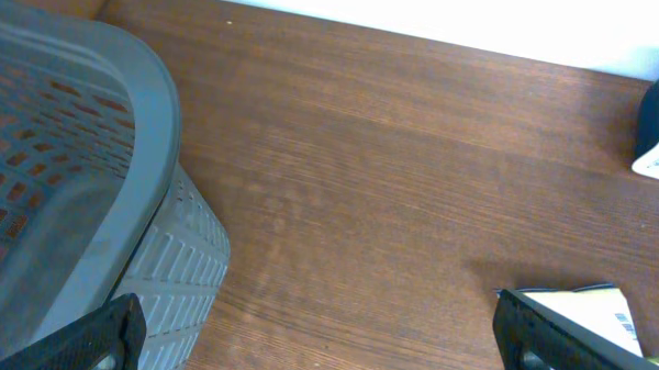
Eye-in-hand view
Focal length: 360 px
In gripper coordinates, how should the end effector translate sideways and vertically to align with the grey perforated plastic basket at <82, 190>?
283 mm left, 117 mm down.
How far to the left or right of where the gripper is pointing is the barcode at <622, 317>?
297 mm right.
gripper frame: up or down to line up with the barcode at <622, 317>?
Down.
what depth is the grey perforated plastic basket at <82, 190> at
418 mm.
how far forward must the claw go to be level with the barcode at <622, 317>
186 mm.
